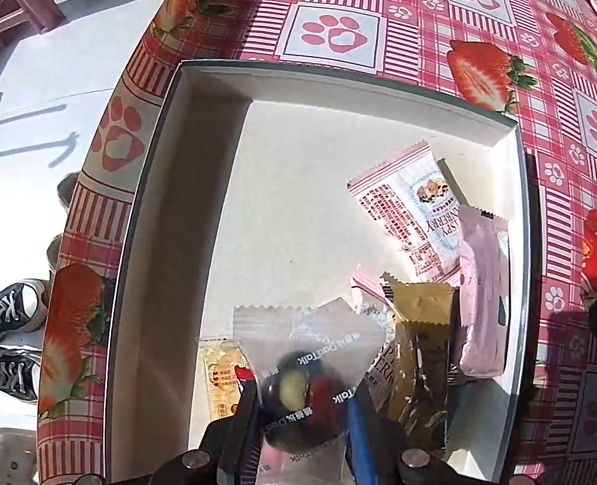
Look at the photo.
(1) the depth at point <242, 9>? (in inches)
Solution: 9.9
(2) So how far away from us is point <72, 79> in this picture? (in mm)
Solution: 901
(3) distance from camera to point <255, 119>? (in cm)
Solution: 22.3
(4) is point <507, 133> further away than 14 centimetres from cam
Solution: yes
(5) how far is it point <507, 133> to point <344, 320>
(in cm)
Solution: 18.6
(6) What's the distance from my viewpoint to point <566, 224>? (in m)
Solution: 0.215
